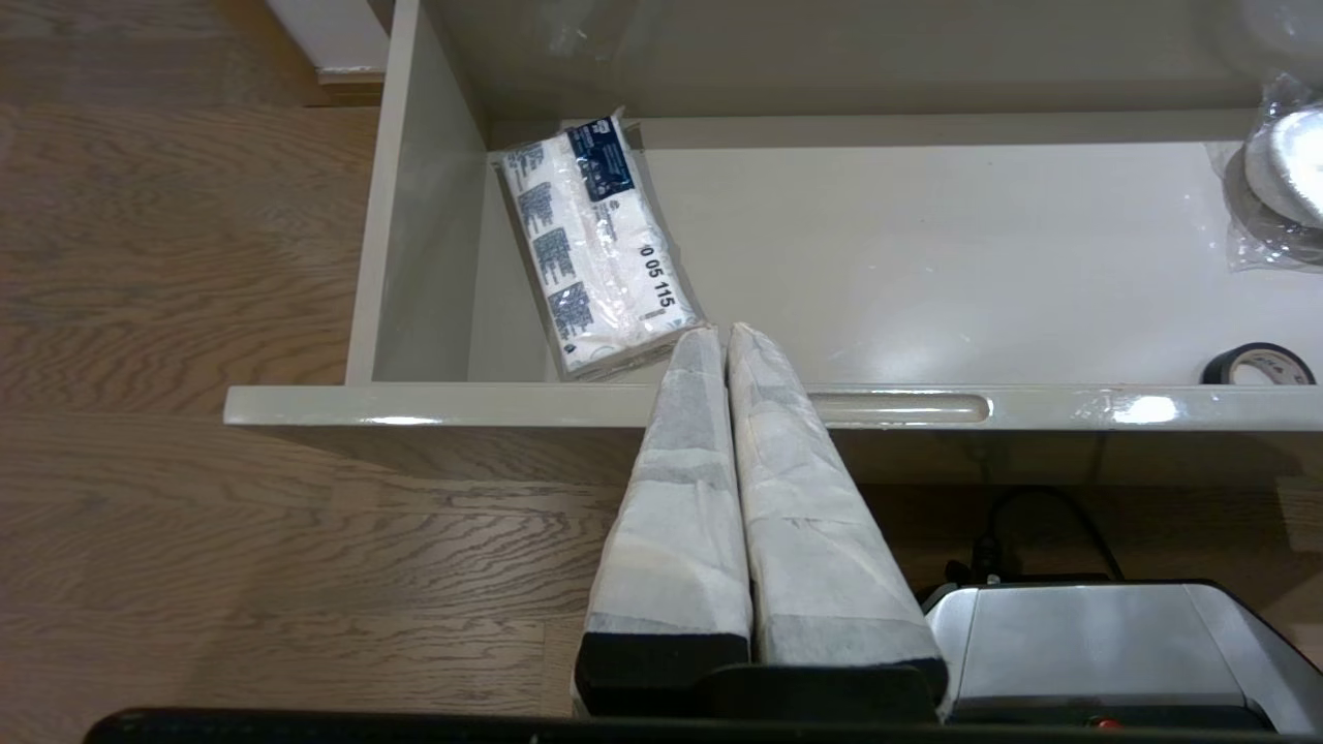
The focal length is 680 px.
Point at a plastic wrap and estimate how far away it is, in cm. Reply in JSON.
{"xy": [622, 311], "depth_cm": 48.8}
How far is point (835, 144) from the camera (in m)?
0.56
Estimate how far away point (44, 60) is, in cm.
114.5
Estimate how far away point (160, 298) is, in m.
1.00
